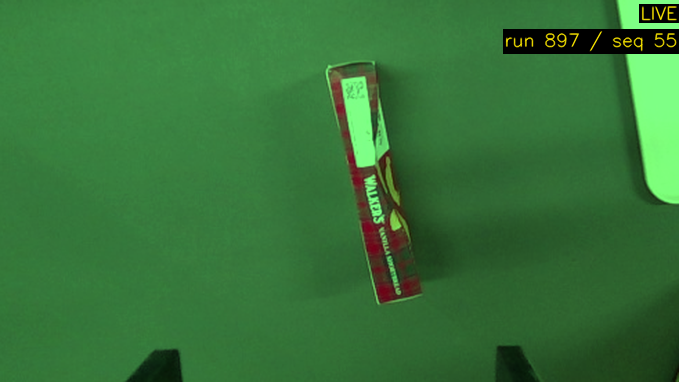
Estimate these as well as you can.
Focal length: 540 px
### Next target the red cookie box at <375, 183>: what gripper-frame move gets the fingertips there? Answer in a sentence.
Expressed in the hand's own frame, the displacement to the red cookie box at <375, 183> is 1cm right, 0cm up and 29cm forward.

